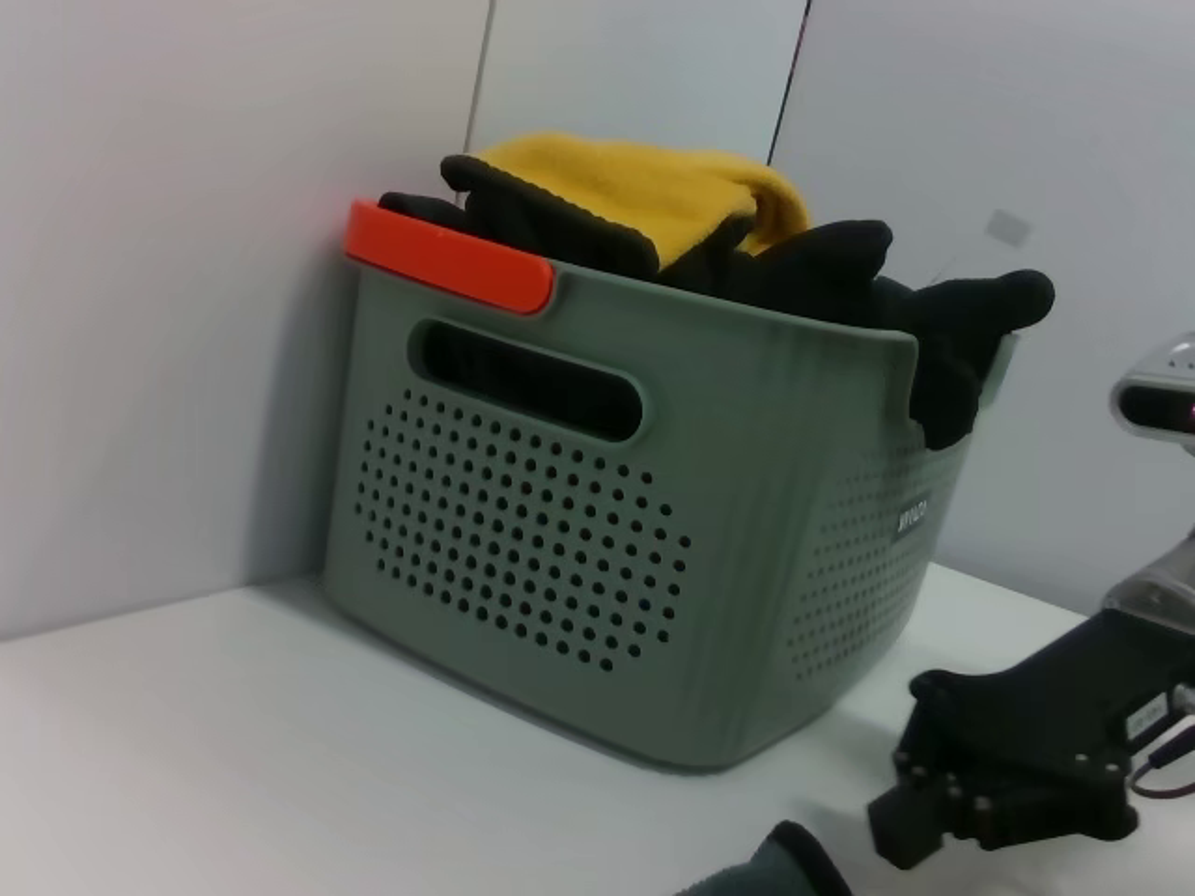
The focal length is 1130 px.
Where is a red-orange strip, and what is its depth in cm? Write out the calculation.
Location: (495, 275)
Edge pixels: (439, 286), (457, 231)
Apparent span = sqrt((457 - 439)^2 + (286 - 231)^2) = 58 px
Physical span ≈ 2.4 cm
Depth = focal length * physical span / apparent span = 1130 * 2.4 / 58 = 46.8 cm
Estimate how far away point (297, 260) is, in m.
0.515
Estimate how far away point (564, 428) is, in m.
0.452
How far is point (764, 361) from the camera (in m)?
0.415
